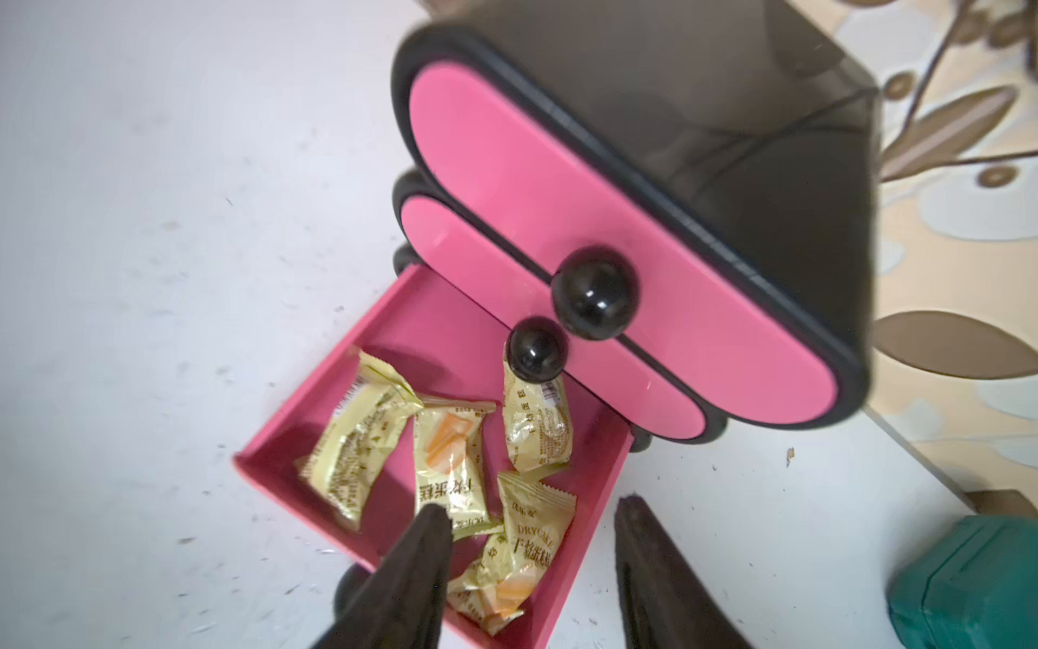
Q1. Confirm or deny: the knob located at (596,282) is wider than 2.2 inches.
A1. no

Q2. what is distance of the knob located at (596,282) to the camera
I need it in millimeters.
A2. around 116 millimeters

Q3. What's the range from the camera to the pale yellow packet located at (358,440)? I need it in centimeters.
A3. around 18.9 centimeters

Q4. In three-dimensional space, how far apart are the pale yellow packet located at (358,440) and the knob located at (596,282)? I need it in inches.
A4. around 5.9 inches

